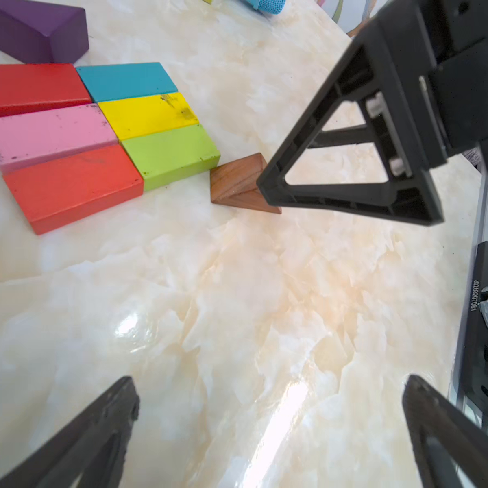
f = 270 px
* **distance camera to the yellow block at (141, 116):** 7.3 inches
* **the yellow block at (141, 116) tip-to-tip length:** 2.3 inches
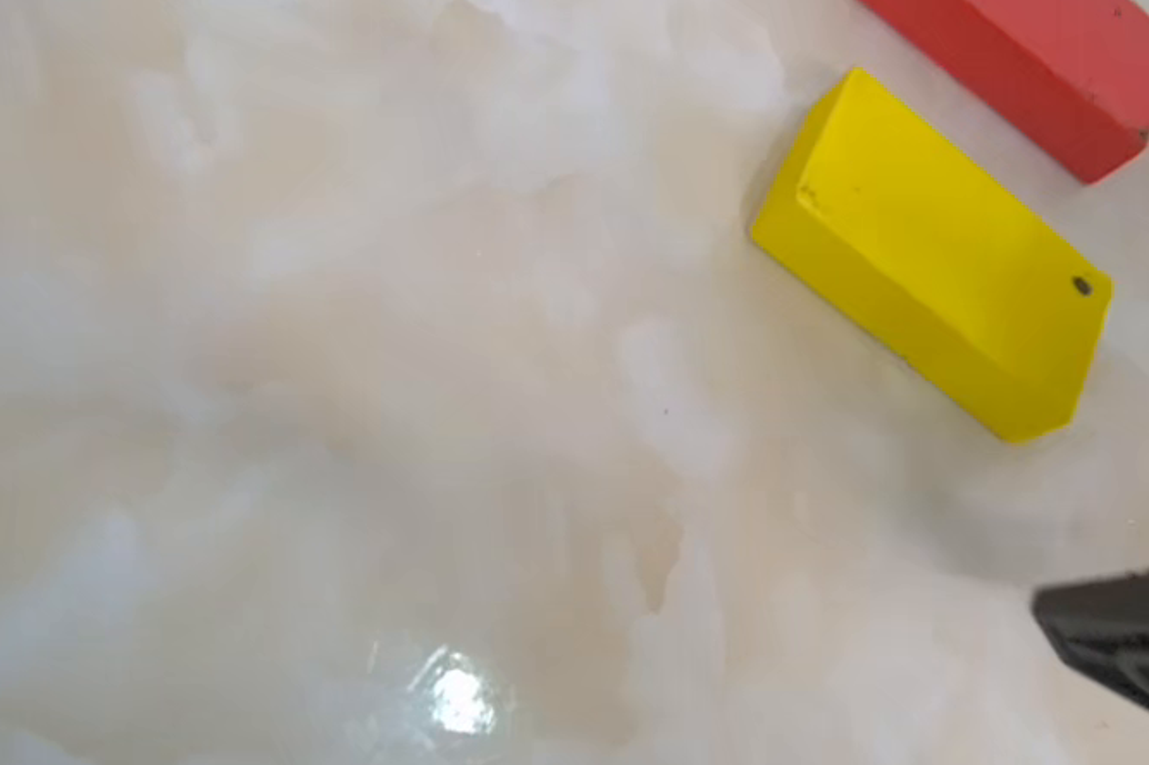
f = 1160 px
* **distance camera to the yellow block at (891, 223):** 7.3 inches
